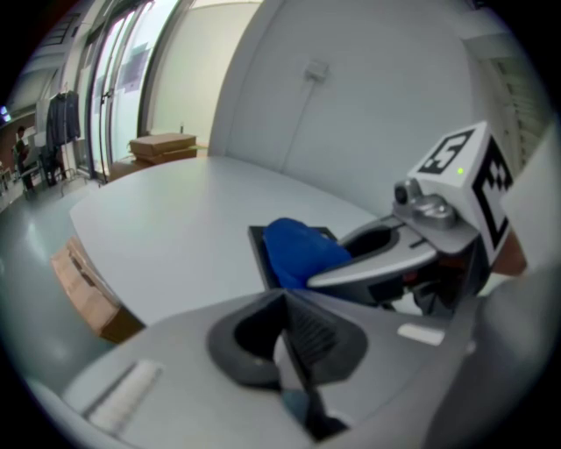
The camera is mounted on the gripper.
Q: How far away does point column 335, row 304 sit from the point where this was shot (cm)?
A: 6.9 cm.
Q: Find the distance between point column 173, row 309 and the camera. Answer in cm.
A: 8.1 cm.
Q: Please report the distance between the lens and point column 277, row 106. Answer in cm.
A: 44.7 cm.
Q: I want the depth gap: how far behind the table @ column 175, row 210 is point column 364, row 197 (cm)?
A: 43.3 cm.
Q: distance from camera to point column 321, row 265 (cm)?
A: 10.5 cm.
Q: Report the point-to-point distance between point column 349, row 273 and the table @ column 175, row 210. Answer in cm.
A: 23.7 cm.
